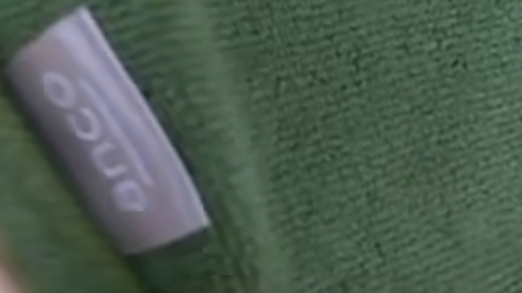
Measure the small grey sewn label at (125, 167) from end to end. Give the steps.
Actual size ~ 3.6 cm
Edges: (42, 34), (173, 244)
Apparent size = sqrt((173 - 42)**2 + (244 - 34)**2) = 248 px
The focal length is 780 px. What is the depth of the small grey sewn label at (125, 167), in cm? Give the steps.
Distance from the camera = focal length * actual size / apparent size = 780 * 3.6 / 248 = 11.3 cm
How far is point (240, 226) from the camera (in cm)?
12.2
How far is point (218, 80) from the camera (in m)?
0.125
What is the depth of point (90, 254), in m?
0.116
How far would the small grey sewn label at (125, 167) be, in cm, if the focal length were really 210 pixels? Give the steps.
Distance from the camera = focal length * actual size / apparent size = 210 * 3.6 / 248 = 3.0 cm
